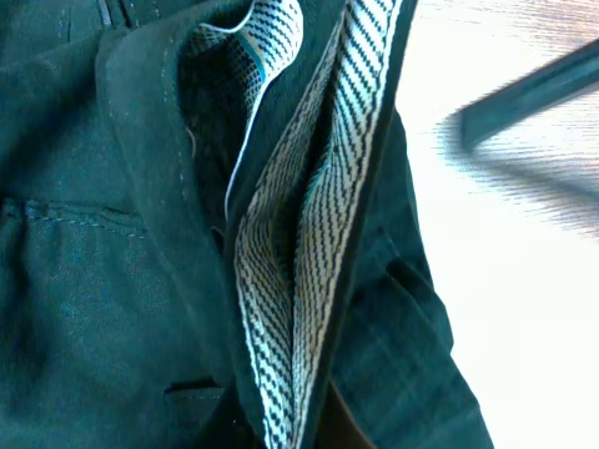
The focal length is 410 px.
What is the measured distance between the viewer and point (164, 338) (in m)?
0.154

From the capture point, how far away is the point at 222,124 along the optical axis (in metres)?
0.151

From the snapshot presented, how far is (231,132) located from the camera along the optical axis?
0.504 ft

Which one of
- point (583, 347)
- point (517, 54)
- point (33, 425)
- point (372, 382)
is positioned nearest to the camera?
point (33, 425)

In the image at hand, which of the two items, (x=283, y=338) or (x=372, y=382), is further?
(x=372, y=382)

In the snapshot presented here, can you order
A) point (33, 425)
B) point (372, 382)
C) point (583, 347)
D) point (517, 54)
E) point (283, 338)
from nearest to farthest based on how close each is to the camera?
point (283, 338) → point (33, 425) → point (372, 382) → point (517, 54) → point (583, 347)

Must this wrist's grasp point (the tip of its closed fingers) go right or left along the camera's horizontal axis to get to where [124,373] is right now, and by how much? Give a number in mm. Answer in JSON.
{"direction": "left", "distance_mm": 62}

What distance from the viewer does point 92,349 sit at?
5.69 inches

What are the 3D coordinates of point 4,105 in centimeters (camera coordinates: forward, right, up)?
(13.0, -9.8, 4.0)

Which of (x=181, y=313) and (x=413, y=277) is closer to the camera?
(x=181, y=313)

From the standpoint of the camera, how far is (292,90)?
91 millimetres

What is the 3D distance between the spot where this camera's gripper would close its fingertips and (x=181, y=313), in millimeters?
74

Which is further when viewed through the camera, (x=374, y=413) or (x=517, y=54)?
(x=517, y=54)

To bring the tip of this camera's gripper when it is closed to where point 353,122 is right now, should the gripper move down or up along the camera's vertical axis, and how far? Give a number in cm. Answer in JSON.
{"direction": "up", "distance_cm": 5.3}

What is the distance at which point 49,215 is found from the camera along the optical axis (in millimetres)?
139

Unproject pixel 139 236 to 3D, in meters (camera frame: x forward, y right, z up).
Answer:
(0.149, -0.060, -0.004)

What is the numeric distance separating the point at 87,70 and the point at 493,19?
0.202 m

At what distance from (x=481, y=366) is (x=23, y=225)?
0.229m

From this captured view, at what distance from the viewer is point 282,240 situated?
0.313ft

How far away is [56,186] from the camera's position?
0.140 m

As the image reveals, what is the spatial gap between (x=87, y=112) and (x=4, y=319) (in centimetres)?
7.7

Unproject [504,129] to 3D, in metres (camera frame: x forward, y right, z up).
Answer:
(0.224, 0.112, 0.052)

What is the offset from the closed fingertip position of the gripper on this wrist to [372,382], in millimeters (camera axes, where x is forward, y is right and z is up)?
(96, 38, -40)

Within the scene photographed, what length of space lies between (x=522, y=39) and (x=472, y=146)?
7.0 centimetres

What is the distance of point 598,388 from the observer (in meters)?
0.268

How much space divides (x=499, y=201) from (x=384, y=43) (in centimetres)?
18.1

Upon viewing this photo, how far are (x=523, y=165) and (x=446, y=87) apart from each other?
0.222 feet
